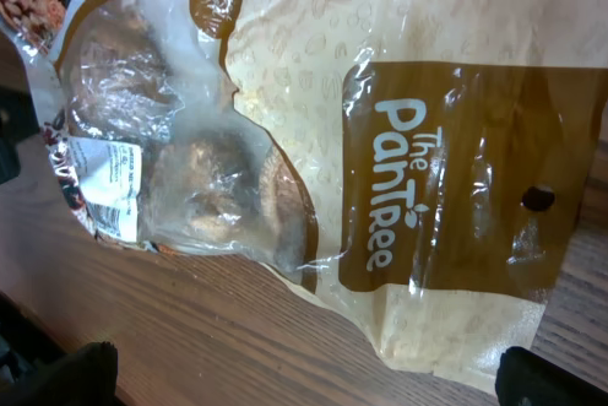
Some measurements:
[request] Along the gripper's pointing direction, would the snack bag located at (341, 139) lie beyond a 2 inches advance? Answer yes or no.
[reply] No
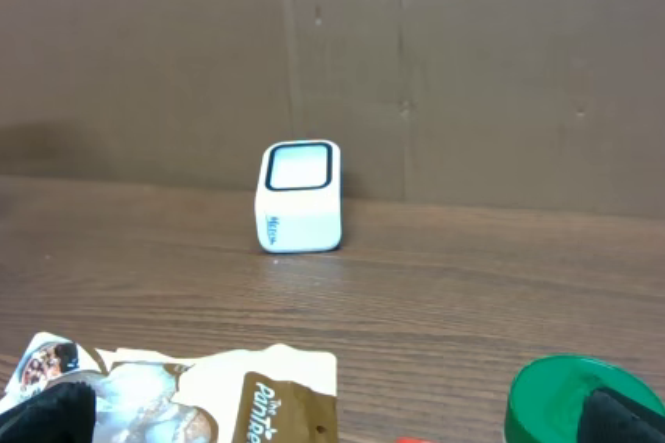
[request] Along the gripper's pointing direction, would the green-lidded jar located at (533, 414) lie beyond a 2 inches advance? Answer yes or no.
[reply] Yes
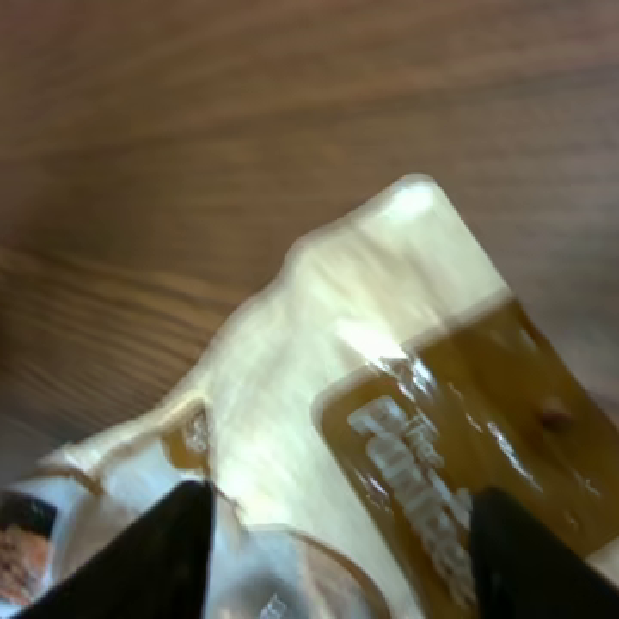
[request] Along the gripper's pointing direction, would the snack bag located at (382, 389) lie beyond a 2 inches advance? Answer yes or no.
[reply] Yes
